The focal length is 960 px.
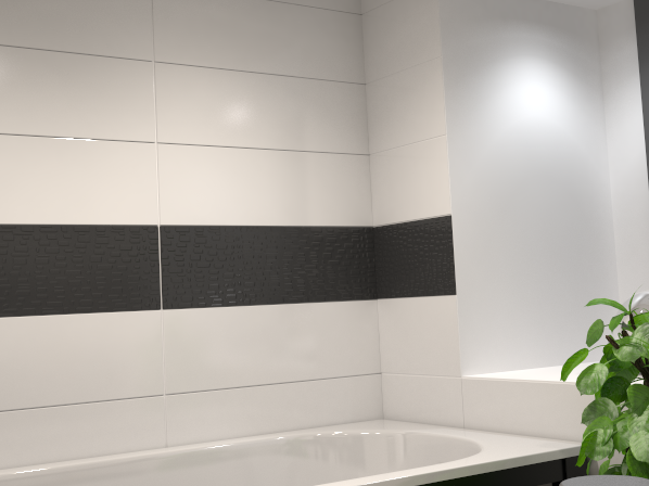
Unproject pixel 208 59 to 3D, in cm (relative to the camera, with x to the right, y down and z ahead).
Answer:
(-41, -65, 337)

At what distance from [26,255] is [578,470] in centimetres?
177

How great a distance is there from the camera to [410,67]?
3521 millimetres

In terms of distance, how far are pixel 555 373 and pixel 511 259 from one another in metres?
0.46

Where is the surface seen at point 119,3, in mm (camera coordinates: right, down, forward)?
(-685, -801, 3194)

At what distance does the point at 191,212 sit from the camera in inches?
129

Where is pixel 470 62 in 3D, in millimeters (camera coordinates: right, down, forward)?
(526, -651, 3451)

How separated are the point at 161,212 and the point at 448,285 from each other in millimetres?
1020

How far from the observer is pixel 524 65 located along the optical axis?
11.8 ft

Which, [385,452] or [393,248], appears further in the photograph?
[393,248]

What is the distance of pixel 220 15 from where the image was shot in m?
3.41

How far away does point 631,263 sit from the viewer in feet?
12.3

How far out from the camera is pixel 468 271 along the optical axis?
11.0 feet

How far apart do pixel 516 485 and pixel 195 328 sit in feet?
3.90

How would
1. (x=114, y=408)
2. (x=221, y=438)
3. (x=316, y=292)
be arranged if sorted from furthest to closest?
(x=316, y=292), (x=221, y=438), (x=114, y=408)

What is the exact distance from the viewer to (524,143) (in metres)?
3.57

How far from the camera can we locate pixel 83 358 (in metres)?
3.03

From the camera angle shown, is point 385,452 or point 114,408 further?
point 385,452

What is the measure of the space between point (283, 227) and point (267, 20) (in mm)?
767

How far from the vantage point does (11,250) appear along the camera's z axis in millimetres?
2932

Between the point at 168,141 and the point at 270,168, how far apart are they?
407 millimetres

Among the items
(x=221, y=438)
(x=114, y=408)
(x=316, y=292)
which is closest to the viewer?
(x=114, y=408)

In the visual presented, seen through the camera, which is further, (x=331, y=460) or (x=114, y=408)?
(x=331, y=460)
